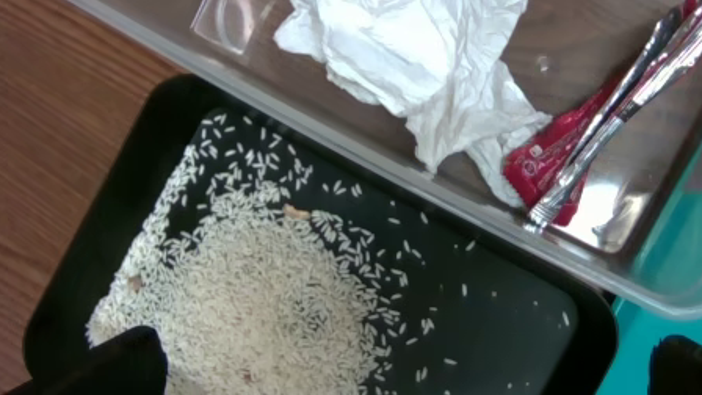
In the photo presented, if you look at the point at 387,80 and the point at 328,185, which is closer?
the point at 387,80

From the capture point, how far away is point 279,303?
0.305 m

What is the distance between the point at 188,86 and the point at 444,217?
16.4cm

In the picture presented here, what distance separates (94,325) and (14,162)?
0.120 metres

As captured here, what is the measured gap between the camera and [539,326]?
0.885ft

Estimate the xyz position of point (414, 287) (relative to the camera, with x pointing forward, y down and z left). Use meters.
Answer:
(0.287, 0.051, -0.036)

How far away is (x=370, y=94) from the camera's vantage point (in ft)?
0.928

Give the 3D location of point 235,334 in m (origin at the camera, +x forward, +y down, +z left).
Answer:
(0.310, 0.080, 0.066)

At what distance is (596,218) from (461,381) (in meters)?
0.116

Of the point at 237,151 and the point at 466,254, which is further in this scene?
the point at 237,151

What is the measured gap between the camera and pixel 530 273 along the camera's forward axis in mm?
272

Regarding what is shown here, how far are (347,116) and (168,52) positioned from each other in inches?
4.31

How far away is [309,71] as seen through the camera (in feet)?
1.008

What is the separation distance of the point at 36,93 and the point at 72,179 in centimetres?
6.4

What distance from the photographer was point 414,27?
259mm

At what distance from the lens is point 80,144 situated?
0.344 m

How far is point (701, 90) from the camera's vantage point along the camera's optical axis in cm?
25.2

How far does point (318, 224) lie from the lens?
11.87 inches

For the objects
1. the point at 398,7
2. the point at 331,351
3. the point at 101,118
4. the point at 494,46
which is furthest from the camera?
the point at 101,118

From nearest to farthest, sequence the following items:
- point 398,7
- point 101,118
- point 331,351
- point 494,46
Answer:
point 494,46, point 398,7, point 331,351, point 101,118

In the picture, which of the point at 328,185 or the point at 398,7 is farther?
the point at 328,185

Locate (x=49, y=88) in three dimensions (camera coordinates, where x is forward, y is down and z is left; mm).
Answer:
(351, -71, 195)

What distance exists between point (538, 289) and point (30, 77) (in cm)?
34.8
